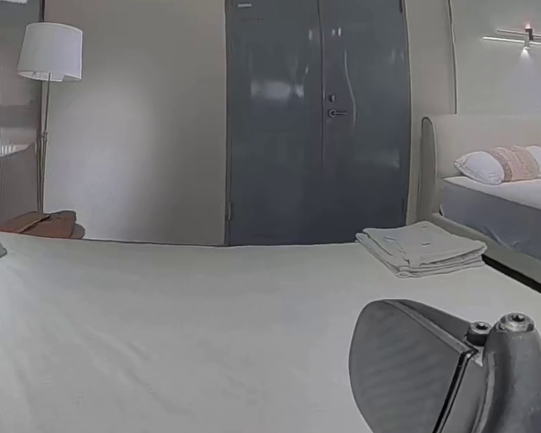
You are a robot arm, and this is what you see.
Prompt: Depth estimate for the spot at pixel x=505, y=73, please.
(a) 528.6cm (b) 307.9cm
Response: b

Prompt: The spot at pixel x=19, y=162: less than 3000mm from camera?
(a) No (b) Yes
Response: b

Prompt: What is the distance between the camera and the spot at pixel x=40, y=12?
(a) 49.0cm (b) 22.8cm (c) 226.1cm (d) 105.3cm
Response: c

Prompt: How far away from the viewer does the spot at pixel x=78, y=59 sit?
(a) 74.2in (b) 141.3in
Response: a

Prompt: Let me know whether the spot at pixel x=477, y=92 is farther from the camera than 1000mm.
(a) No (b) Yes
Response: b

